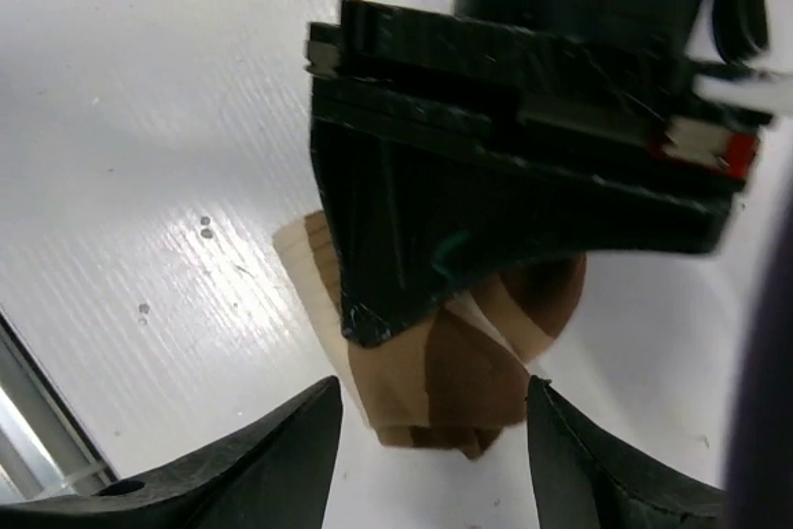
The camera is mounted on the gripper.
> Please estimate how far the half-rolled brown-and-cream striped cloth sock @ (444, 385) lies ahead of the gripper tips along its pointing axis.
13 mm from the fingertips.
